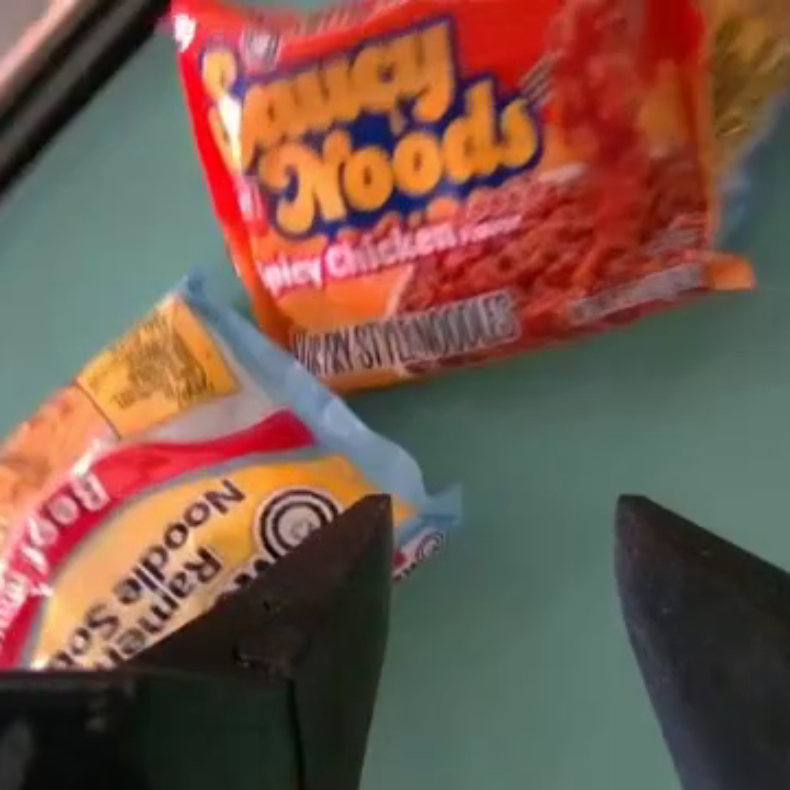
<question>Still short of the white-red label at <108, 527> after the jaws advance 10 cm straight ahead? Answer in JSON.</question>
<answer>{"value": false}</answer>
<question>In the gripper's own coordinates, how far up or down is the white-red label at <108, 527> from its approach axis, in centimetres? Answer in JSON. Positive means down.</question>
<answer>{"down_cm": 3.6}</answer>
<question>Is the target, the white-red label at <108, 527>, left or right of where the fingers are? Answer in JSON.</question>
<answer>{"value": "left"}</answer>
